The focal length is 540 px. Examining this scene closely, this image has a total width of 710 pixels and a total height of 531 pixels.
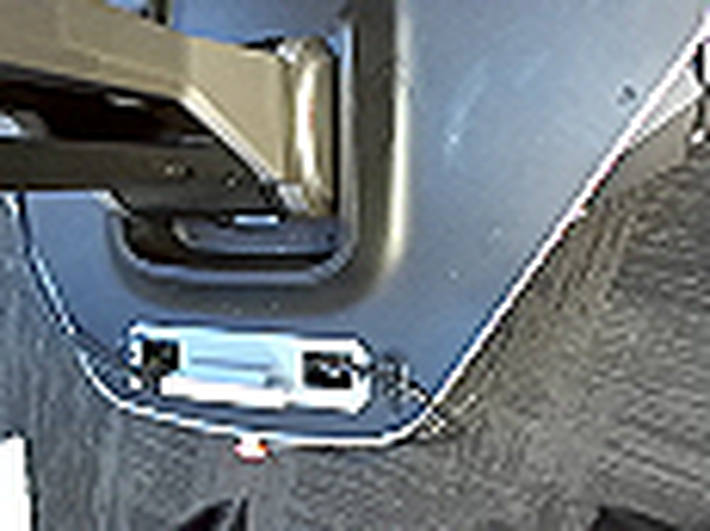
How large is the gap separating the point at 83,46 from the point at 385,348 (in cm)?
29.5

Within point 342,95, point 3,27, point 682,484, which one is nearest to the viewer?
point 3,27

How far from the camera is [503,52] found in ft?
1.27

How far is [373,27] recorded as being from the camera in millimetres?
404

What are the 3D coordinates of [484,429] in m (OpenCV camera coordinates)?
(0.175, 0.222, 0.739)

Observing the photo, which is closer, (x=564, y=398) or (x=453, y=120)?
(x=453, y=120)

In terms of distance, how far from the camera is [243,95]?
302 mm

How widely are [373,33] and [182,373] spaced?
315 millimetres

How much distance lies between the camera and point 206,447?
886 mm

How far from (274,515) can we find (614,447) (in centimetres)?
52.1

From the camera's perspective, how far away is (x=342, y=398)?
1.420ft

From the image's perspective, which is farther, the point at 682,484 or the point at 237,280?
the point at 682,484

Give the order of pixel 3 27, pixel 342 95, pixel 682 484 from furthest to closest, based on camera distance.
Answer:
1. pixel 682 484
2. pixel 342 95
3. pixel 3 27

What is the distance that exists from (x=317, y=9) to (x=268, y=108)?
175 millimetres

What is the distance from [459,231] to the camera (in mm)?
402

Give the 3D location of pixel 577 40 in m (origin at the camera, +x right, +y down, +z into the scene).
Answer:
(0.150, -0.153, 0.374)

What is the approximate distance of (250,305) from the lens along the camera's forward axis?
449 mm

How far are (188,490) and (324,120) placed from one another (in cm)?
78.3

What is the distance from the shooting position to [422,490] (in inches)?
30.93

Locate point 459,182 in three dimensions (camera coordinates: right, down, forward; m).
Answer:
(0.076, -0.061, 0.400)

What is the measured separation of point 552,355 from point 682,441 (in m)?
0.18

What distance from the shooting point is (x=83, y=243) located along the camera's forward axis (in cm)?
49.2
